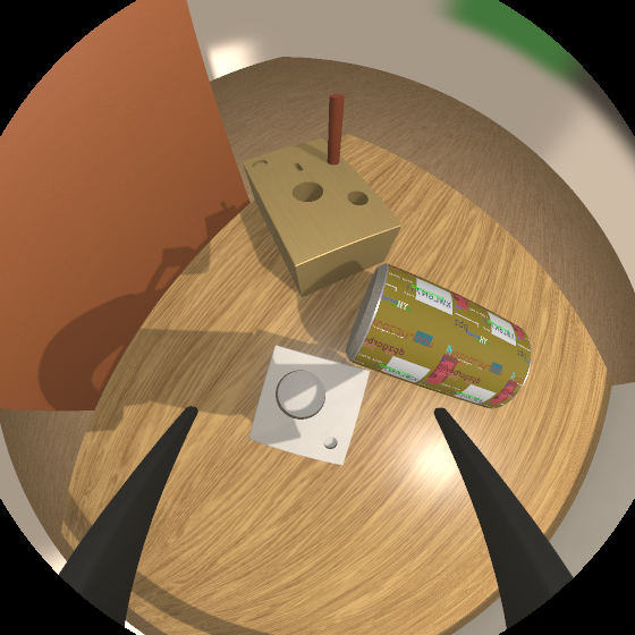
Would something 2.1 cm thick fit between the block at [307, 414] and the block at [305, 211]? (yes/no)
yes
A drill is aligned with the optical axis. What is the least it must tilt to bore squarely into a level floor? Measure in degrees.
15°
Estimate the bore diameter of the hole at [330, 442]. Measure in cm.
0.8 cm
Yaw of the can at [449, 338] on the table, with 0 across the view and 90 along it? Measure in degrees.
21°
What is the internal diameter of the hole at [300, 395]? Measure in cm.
3.0 cm
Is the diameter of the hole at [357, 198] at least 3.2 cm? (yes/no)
no
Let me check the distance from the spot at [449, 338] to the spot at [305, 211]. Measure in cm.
11.7 cm
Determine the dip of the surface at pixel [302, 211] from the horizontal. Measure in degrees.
0°
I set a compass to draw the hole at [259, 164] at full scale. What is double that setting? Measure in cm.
1.3 cm
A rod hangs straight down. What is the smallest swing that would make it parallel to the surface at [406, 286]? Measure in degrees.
71°
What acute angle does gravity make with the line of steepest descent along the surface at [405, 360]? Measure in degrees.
40°
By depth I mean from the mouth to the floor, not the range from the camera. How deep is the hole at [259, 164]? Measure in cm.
0.4 cm
